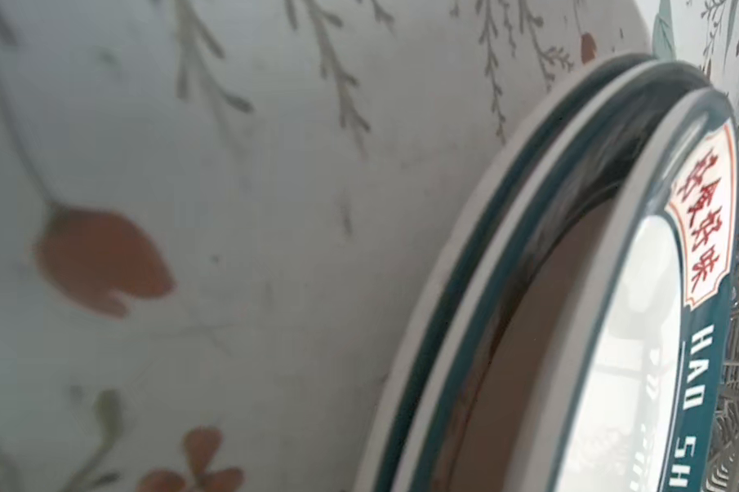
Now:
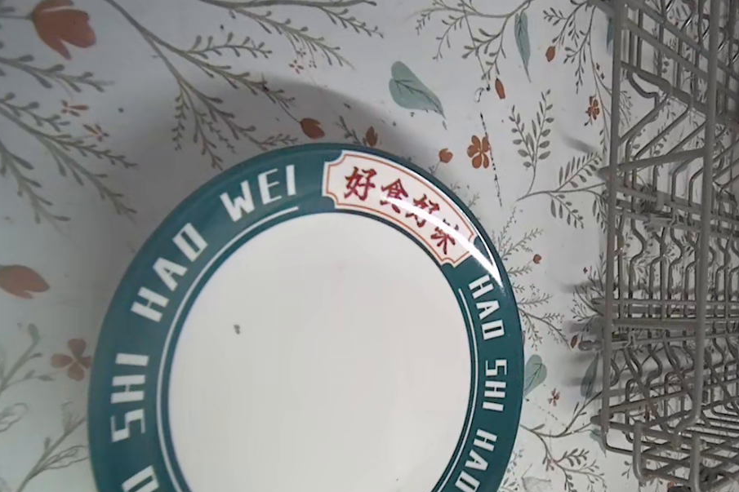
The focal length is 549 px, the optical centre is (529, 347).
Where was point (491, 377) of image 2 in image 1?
[665, 468]
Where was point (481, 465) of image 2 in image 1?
out of view
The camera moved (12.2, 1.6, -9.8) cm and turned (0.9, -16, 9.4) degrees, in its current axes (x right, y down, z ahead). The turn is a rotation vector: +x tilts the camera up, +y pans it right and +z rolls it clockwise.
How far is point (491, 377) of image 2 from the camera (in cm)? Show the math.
Same point in image 1: (665, 468)
Lens distortion: small
Without the rotation = (665, 468) rotated by (-0.9, 16, -9.4) degrees = (867, 452)
Shift in x = 867 - 491 = 376 px
Pixels from centre = 867 - 529 = 338 px
Depth = (focal length * move right - pixels from centre * move ahead) / shift = (549 * 12.2 - 338 * (-9.8)) / 376 = (6697.8 - (-3312.4)) / 376 = 10010.2 / 376 = 26.6 cm
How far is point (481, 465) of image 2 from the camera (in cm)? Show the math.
Same point in image 1: out of view, so can't triangulate
Estimated depth: about 26.3 cm
